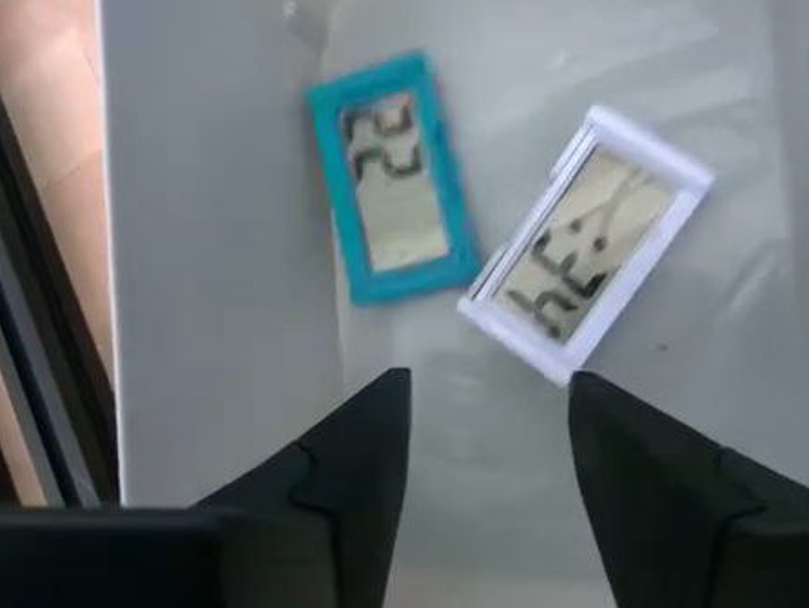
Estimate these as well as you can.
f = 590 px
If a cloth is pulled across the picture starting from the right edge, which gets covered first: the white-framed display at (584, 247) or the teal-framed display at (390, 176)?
the white-framed display

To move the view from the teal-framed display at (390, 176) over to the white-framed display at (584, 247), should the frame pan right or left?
right

